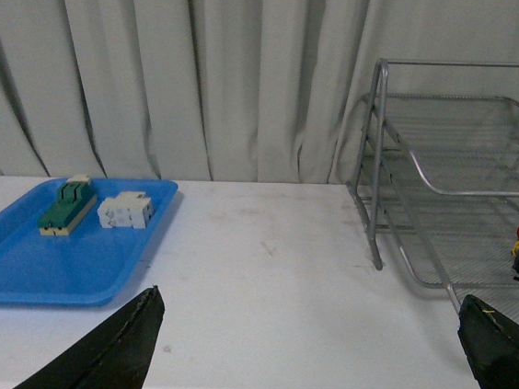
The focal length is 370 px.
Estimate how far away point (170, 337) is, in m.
0.41
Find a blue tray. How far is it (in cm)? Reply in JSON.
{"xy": [26, 268], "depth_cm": 51.4}
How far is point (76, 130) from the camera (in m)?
0.69
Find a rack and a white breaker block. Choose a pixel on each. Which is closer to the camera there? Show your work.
Rack: at (498, 144), depth: about 67.7 cm
White breaker block: at (130, 209), depth: about 59.0 cm
Depths: 59.0 < 67.7
Closer to the camera: white breaker block
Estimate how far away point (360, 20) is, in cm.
57.9
